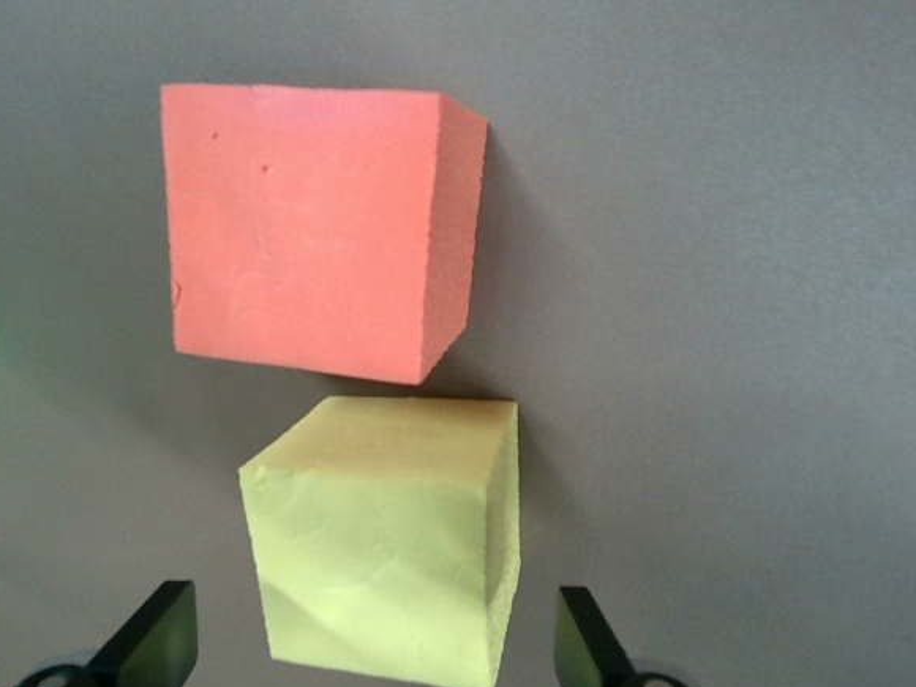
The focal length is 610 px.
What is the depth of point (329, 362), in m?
0.137
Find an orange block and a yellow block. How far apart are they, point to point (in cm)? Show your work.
Orange block: at (318, 229), depth ≈ 12.8 cm
Yellow block: at (381, 536), depth ≈ 14.3 cm
Gap in the image plane ≈ 6.9 cm
Depth gap = 14.3 - 12.8 = 1.5 cm
Straight-line distance = sqrt(gap in the image plane^2 + depth gap^2) = sqrt(6.9^2 + 1.5^2) = 7.1 cm
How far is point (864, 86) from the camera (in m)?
0.145
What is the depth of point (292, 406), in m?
0.212
